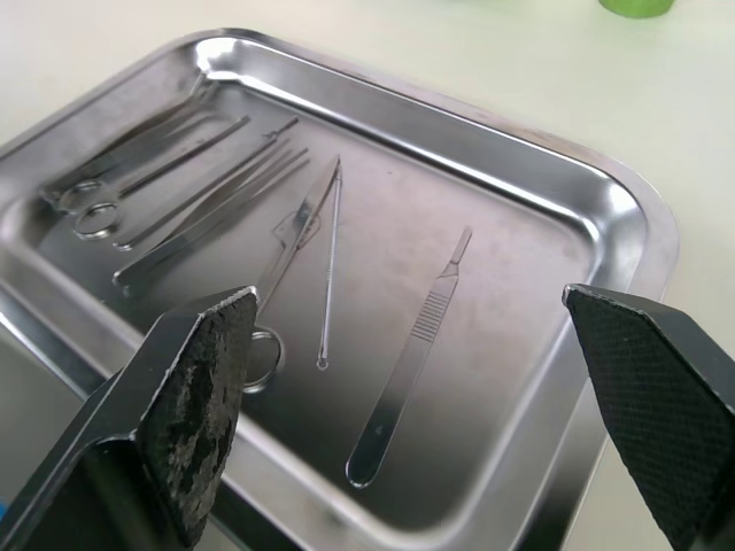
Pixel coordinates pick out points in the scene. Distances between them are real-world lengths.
[INFO] spatial distance point (283, 395) to point (582, 161): 166 millimeters
[INFO] depth to point (582, 161): 204 millimeters
[INFO] foreground pick, point (414, 107) vs point (355, 507): point (355, 507)
[INFO] point (74, 199) observed depth: 234 millimeters
